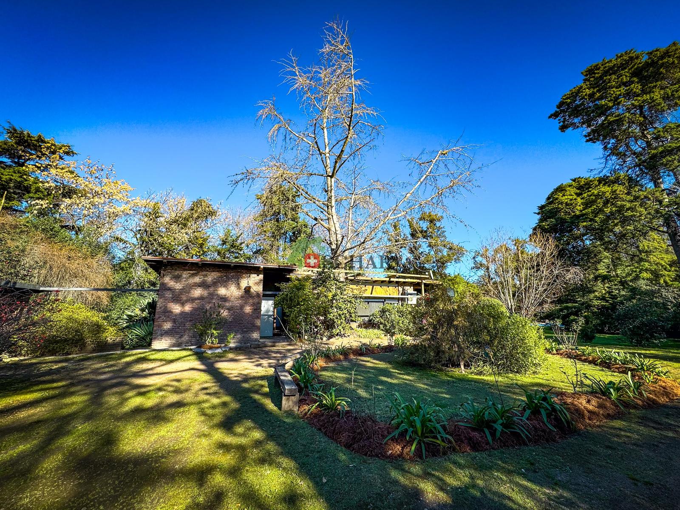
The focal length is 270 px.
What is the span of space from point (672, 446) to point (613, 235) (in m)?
20.6

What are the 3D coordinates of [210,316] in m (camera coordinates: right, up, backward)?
(-4.81, -2.28, -10.02)

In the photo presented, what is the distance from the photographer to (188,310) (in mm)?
9906

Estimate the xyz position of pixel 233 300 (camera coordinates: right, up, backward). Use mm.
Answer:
(-4145, -1762, -10516)

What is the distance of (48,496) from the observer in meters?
2.34

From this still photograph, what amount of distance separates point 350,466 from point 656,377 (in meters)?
6.66

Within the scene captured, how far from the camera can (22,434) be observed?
11.3 ft

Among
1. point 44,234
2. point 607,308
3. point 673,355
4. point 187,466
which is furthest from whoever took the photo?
point 607,308

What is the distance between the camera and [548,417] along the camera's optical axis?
3.54 meters

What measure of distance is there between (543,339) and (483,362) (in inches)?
79.2

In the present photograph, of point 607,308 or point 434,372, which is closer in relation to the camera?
point 434,372

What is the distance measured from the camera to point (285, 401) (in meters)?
4.23

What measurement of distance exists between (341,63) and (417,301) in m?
8.27

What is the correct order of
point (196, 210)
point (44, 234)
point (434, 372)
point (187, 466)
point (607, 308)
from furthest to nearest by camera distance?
point (196, 210) > point (607, 308) > point (44, 234) > point (434, 372) > point (187, 466)

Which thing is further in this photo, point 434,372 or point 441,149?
point 441,149

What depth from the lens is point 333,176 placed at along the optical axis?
11.5 m

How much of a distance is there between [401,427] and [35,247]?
14.6m

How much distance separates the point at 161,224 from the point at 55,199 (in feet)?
19.9

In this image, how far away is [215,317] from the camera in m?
10.0

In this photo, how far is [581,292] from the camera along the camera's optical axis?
671 inches

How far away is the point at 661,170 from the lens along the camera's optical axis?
1472cm

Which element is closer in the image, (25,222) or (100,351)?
(100,351)

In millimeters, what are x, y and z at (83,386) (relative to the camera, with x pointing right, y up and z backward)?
(-5076, -2607, -5336)
